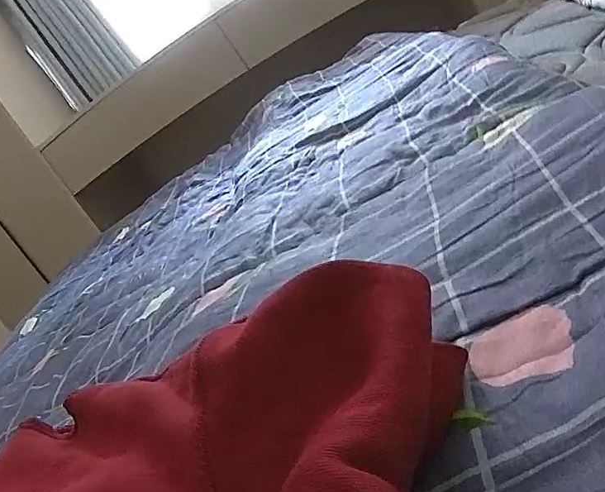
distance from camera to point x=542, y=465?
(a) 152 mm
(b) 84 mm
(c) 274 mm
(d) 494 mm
a
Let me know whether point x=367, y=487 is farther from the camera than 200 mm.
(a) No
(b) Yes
a
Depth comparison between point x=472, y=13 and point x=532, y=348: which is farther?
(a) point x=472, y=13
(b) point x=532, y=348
a
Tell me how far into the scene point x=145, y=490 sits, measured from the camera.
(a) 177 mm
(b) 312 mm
a
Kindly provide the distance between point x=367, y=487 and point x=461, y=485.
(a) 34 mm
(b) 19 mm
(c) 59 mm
c
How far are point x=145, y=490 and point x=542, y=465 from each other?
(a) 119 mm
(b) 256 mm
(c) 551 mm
a
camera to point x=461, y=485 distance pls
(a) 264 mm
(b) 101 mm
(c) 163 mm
c
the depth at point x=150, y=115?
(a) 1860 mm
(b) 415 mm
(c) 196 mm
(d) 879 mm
a
